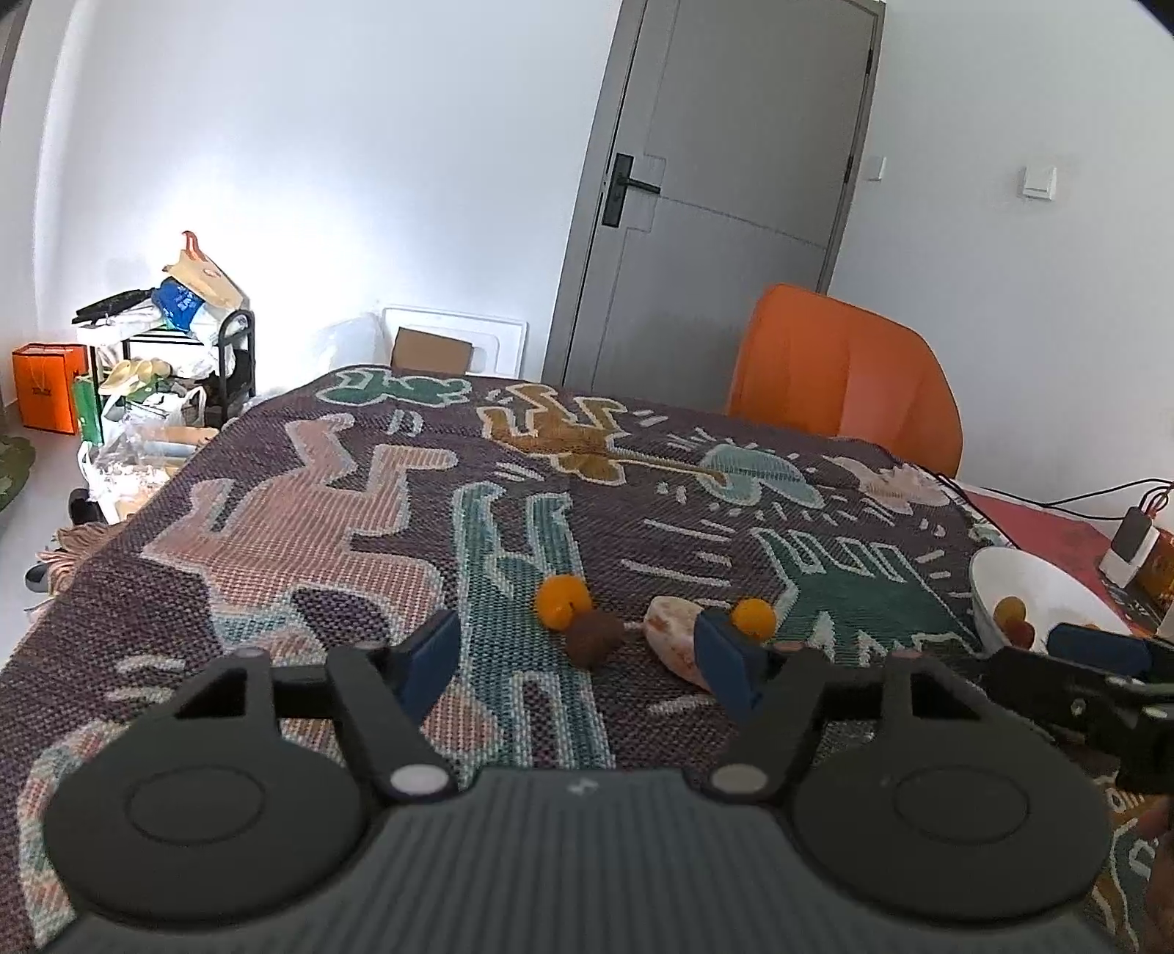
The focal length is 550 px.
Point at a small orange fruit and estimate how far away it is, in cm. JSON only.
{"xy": [560, 597], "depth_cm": 23.4}
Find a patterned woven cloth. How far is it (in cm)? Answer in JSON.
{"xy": [373, 498], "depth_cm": 30.2}
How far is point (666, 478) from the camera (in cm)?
40.1
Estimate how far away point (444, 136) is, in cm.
134.9
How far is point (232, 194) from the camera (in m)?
1.324
